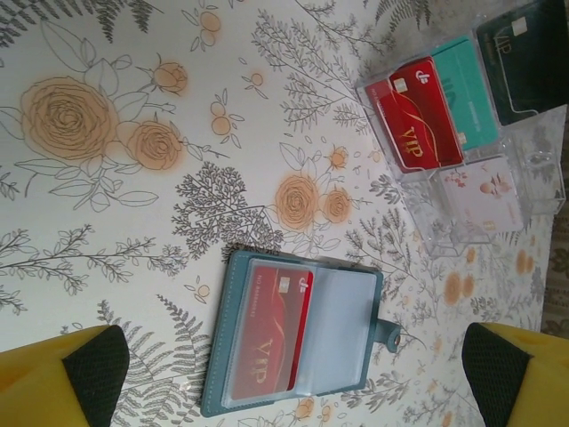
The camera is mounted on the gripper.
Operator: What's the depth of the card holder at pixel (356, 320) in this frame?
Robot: About 28.9 centimeters
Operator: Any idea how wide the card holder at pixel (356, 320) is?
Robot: About 10.1 centimeters
